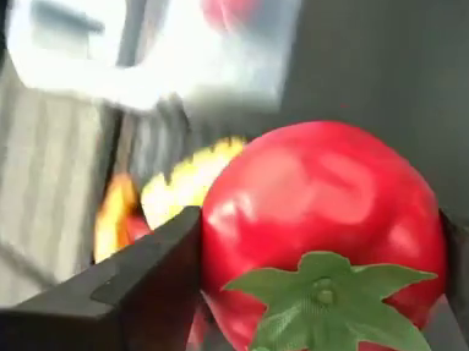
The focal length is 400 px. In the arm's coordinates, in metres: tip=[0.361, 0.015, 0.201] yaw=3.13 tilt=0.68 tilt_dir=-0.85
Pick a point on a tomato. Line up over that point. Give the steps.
Tomato: at (321, 253)
Spot straight below the gripper: (321, 224)
Offset right in the picture ≈ 0.011 m
Offset up in the picture ≈ -0.005 m
Picture right, in the arm's axes = (cos(yaw), sin(yaw)) = (cos(3.13), sin(3.13)) = (-1.000, 0.012)
Picture up, in the arm's axes = (-sin(yaw), cos(yaw)) = (-0.012, -1.000)
Move = offset right × picture right + offset up × picture up = 0.011 × (-1.000, 0.012) + (-0.005) × (-0.012, -1.000) = (-0.011, 0.005) m
New position = tip + move = (0.361, 0.015) + (-0.011, 0.005) = (0.350, 0.020) m
Distance to move = √((-0.011)² + 0.005²) = 0.012 m
Lined up before the move (within 0.02 m)? 0.012 < 0.02, so yes
